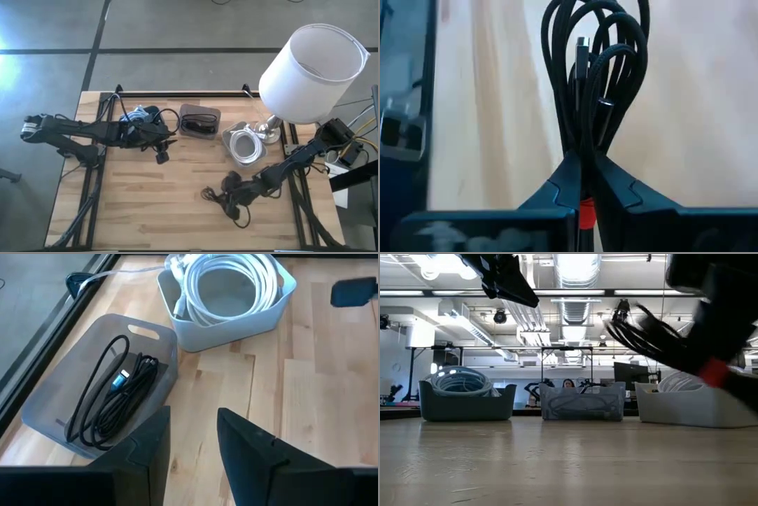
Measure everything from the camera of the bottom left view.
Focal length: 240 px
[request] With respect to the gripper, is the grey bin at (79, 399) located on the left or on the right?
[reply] Left.
